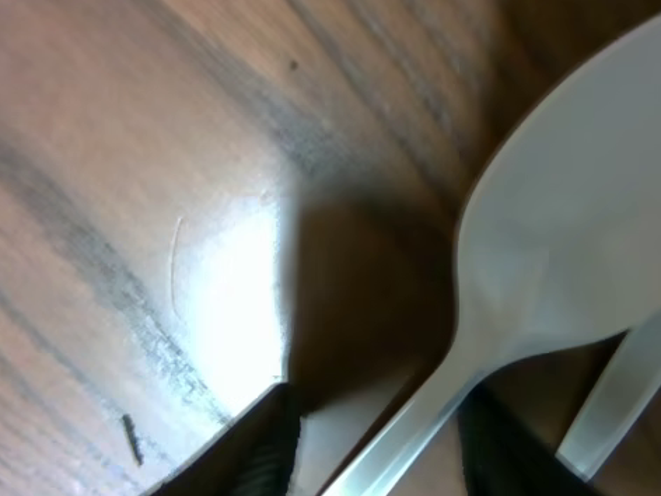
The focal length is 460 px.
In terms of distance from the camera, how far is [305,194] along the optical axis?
85 mm

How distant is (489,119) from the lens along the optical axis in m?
0.077

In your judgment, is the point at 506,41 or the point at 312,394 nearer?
the point at 506,41

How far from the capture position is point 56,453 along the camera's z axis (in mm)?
113

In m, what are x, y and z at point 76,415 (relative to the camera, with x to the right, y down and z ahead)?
(-0.058, 0.038, 0.109)

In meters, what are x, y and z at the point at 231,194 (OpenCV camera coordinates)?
(-0.018, -0.010, 0.087)

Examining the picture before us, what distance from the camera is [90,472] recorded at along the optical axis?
4.47 inches

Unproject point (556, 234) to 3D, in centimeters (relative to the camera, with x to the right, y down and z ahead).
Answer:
(4.1, -0.2, 7.8)

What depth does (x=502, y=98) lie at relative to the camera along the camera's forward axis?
0.075m

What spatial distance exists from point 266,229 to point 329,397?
0.039 m

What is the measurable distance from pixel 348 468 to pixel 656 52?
0.100m

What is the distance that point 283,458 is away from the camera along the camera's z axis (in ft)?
0.277

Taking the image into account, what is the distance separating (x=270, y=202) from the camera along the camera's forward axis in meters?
0.087

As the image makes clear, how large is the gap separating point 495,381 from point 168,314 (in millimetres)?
69

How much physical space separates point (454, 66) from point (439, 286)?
0.131 feet

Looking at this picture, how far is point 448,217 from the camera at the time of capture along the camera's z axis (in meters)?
0.083

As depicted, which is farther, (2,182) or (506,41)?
(2,182)

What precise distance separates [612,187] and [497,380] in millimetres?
44

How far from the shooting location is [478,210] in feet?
0.263
